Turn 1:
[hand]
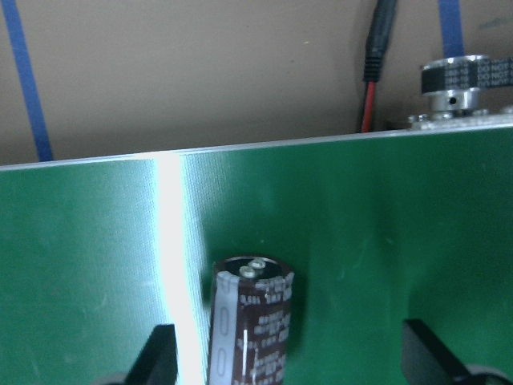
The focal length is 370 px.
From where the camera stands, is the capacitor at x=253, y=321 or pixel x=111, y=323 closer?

the capacitor at x=253, y=321

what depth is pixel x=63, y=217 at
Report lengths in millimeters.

166mm

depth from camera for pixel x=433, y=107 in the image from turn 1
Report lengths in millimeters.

162mm

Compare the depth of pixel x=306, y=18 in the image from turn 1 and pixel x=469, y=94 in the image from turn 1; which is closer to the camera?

pixel x=469, y=94 in the image from turn 1

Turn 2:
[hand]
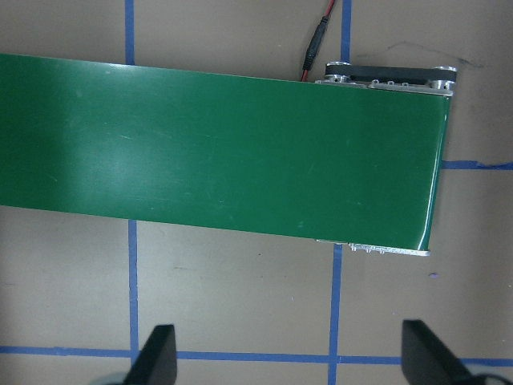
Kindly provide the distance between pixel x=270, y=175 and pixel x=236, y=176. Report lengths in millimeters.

34mm

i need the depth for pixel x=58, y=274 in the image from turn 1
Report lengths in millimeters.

172mm

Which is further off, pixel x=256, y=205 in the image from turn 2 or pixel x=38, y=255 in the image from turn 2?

pixel x=38, y=255 in the image from turn 2

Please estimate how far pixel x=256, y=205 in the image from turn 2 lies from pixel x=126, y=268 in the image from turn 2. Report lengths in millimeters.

192mm

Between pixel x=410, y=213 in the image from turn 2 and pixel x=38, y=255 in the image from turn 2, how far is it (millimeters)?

427mm

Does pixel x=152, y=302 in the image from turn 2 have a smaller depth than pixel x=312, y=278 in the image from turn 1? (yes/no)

no

